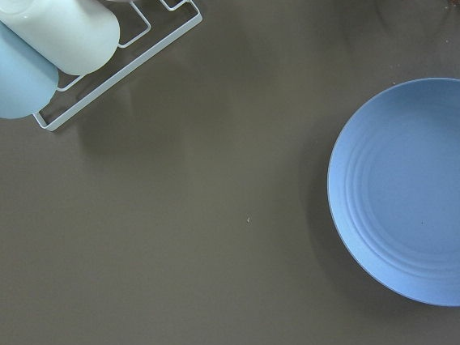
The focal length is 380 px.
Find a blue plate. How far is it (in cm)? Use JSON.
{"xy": [429, 191], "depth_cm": 39.6}
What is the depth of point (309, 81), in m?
0.429
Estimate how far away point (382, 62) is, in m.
0.426
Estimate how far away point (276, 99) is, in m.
0.429
